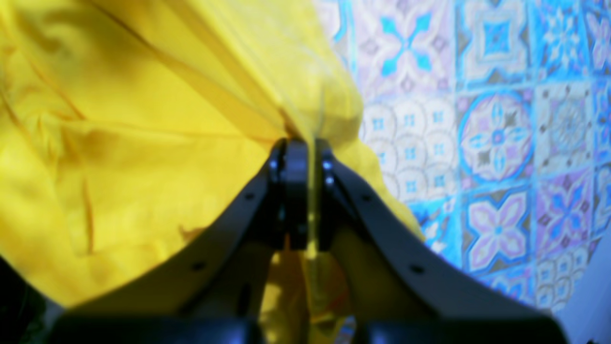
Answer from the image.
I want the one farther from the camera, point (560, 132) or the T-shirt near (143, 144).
Point (560, 132).

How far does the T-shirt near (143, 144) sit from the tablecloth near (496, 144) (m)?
0.285m.

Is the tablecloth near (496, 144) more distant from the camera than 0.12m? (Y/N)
Y.

